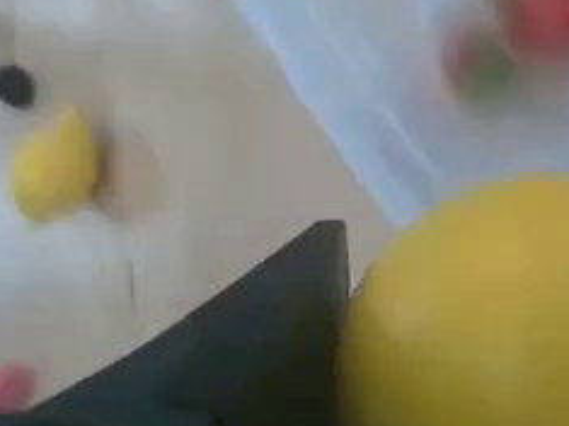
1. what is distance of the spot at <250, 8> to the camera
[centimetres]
39.3
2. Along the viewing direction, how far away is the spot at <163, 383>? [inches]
2.7
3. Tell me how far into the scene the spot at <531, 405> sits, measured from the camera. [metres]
0.075
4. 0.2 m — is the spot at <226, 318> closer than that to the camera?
yes
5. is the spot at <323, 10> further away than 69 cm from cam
no
